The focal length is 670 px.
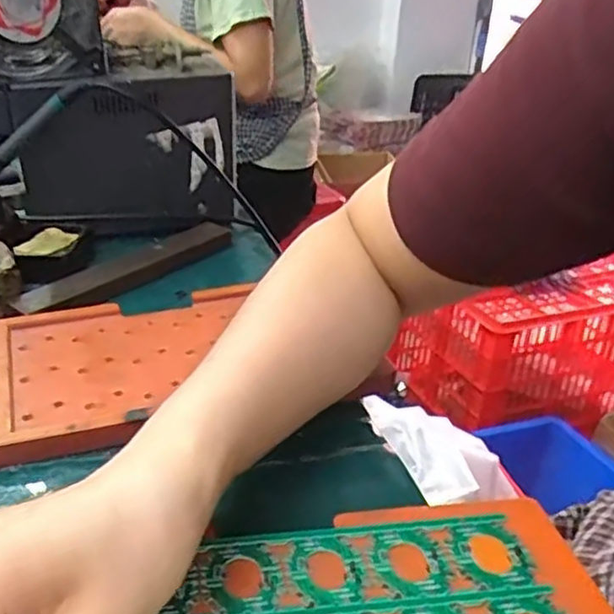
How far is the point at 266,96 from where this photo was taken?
1281mm

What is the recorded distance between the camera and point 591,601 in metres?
0.264

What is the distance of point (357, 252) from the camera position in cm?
36.9

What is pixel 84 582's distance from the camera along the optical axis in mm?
196

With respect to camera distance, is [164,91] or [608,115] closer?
[608,115]

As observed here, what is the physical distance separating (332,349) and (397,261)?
66mm

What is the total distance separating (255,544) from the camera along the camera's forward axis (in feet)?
0.907

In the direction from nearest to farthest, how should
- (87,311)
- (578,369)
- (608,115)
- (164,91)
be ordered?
(608,115)
(87,311)
(164,91)
(578,369)

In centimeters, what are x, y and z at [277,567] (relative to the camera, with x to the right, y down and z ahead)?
(-1.2, 10.6, 26.7)

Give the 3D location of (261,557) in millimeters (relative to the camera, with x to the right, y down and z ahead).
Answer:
(-19, 104, 271)

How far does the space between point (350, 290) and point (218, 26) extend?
1021 mm

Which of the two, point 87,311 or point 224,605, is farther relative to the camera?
point 87,311

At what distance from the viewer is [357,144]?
8.720 ft

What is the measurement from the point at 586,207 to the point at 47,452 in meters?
0.283

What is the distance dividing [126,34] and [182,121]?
2.656 ft

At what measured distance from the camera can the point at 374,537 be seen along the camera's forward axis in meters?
0.284

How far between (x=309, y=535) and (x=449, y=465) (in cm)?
53.8

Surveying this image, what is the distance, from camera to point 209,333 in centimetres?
44.2

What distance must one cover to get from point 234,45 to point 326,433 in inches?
38.64

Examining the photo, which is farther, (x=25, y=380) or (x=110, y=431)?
(x=25, y=380)

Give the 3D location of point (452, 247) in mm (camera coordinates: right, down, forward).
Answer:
(69, -28, 337)

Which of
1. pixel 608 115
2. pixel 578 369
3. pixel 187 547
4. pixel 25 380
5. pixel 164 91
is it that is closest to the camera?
pixel 187 547

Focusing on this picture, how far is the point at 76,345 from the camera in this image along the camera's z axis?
42.2 centimetres
